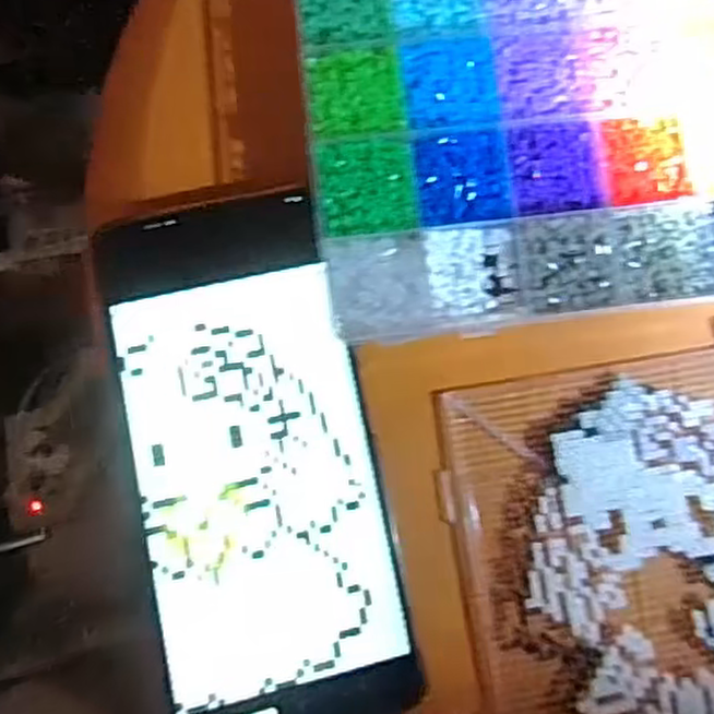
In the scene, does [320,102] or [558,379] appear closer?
[320,102]

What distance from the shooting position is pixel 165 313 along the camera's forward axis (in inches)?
10.25

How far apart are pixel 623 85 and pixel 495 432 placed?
0.412 ft

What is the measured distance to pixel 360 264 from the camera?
25.2 centimetres

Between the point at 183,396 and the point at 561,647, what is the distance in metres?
0.144

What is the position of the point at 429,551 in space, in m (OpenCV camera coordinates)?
(0.024, 0.063, 0.271)

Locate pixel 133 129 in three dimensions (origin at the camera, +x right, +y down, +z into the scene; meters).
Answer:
(-0.079, -0.080, 0.274)

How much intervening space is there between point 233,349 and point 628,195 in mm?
139

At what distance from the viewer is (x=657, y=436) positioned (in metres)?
0.267

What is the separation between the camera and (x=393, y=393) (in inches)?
10.69

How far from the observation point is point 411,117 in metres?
0.250

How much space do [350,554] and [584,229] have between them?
127 millimetres

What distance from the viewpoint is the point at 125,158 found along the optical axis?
273 millimetres

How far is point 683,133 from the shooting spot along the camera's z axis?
25.0 cm

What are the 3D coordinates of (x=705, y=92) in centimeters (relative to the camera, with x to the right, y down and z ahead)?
(11.8, -8.9, 24.9)

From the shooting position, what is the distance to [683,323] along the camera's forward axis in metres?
0.276

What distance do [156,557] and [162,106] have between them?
0.149 m

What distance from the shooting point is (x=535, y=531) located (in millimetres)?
266

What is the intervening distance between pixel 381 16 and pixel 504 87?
0.158 feet
